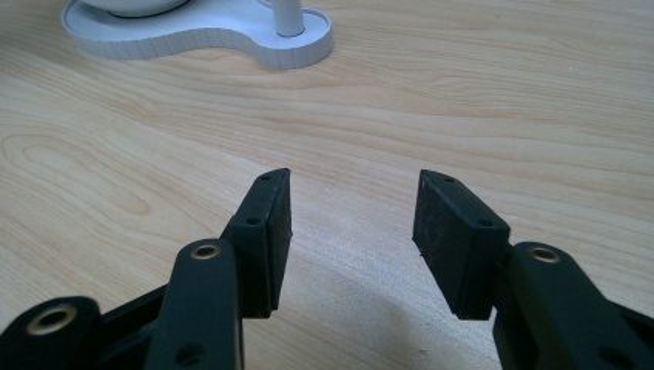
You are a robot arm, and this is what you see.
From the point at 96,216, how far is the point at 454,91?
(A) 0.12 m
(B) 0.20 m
B
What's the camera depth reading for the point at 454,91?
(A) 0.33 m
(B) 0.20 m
B
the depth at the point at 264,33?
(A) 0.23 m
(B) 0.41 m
A
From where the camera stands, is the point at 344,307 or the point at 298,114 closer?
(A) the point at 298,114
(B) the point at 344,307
B
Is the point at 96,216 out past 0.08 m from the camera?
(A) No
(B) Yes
B
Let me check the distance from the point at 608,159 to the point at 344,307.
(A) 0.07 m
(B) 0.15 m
B
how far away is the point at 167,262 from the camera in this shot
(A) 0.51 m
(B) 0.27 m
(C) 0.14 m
C
